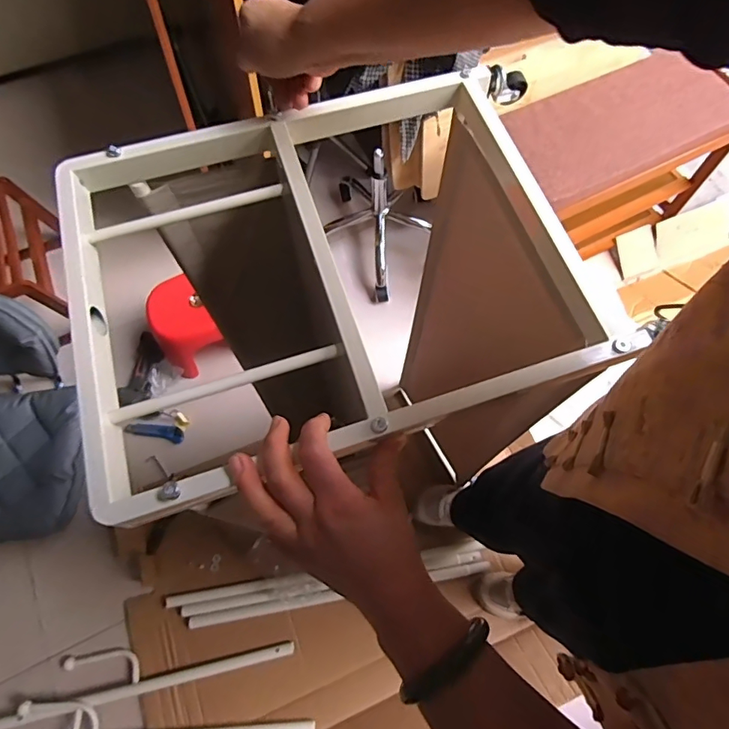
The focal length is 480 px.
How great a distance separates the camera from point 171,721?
44.83 inches

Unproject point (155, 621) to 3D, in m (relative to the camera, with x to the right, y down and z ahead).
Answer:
(-0.505, 0.625, 1.214)

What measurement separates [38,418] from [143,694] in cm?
76.7

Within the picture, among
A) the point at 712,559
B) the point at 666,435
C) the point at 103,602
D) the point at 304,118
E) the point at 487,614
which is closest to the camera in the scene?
the point at 712,559

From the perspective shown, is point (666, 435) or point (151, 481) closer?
point (666, 435)

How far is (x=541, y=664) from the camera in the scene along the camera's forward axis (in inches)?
41.92

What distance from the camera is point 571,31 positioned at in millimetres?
293

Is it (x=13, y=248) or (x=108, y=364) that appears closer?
(x=108, y=364)

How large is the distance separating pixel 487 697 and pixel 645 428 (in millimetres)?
191

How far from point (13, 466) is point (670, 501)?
1547 millimetres

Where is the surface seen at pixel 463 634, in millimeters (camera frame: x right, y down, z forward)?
(63, 171, 304)

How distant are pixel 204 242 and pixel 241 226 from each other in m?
0.049

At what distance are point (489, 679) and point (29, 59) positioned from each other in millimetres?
2544

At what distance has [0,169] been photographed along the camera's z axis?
2113 millimetres

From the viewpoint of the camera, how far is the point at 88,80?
2.081 meters

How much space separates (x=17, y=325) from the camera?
115.6 centimetres

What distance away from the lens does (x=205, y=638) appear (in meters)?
1.193

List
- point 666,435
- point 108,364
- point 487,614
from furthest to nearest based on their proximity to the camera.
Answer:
1. point 487,614
2. point 108,364
3. point 666,435

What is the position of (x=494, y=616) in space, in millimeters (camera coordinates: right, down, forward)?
(312, 596, 1128)

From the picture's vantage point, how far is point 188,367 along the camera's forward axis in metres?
1.448

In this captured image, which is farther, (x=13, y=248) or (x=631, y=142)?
(x=13, y=248)

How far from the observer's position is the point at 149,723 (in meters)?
1.137

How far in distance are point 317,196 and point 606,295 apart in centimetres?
99.4
